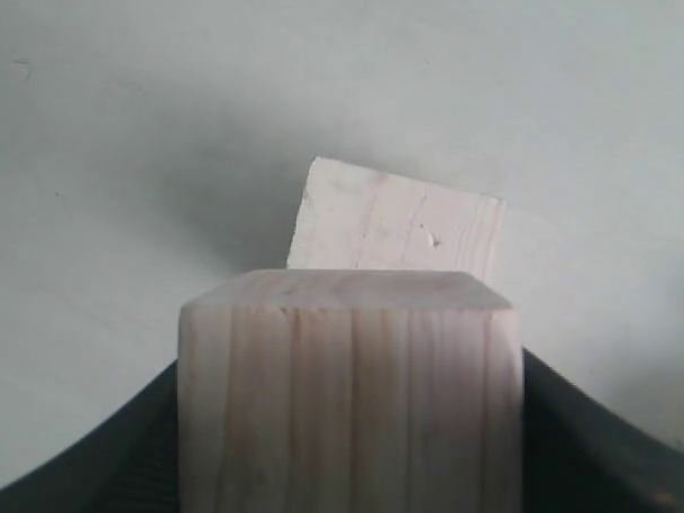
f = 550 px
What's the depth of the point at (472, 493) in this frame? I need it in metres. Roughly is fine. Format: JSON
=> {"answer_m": 0.07}
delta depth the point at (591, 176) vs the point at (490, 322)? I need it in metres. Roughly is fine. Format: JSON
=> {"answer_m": 0.19}
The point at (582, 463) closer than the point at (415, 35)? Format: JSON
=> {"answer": true}
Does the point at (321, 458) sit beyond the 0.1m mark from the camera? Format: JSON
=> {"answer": false}
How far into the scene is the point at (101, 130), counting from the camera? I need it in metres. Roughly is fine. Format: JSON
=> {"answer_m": 0.33}
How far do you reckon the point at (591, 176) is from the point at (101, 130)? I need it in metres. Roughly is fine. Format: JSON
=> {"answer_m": 0.27}
